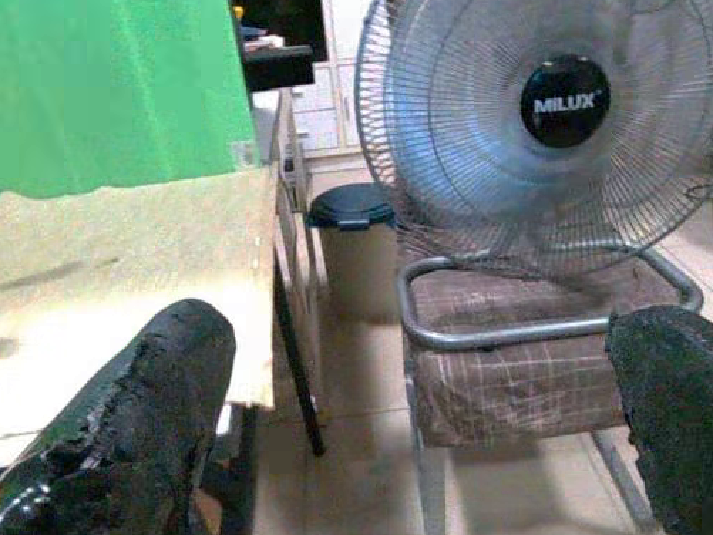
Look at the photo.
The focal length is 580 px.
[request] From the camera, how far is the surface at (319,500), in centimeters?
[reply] 93.3 centimeters
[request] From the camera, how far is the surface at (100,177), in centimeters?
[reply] 54.2 centimeters
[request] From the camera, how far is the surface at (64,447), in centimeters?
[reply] 6.2 centimeters
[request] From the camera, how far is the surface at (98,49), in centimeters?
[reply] 48.9 centimeters
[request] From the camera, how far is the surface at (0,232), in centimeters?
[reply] 46.7 centimeters
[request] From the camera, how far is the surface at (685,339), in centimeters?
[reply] 7.8 centimeters
